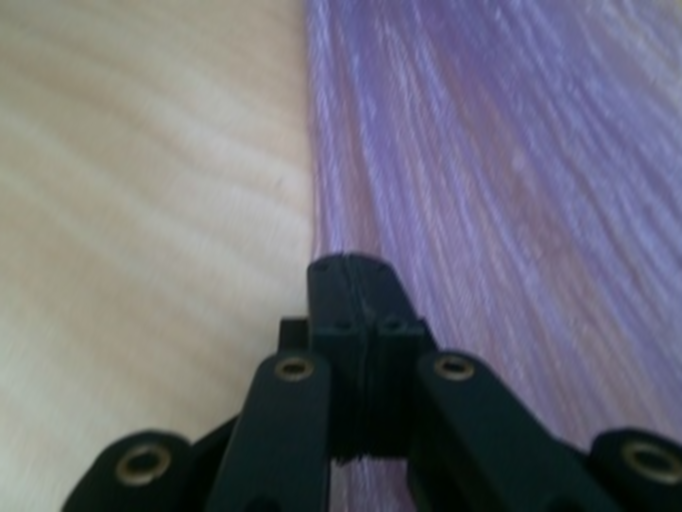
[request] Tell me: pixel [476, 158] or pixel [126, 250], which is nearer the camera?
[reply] Pixel [126, 250]
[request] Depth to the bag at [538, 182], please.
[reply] 0.139 metres
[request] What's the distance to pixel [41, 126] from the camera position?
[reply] 0.122 metres
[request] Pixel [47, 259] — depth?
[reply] 0.108 metres
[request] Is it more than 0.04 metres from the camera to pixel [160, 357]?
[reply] Yes
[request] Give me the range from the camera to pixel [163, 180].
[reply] 0.123 metres
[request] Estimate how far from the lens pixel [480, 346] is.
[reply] 0.100 metres
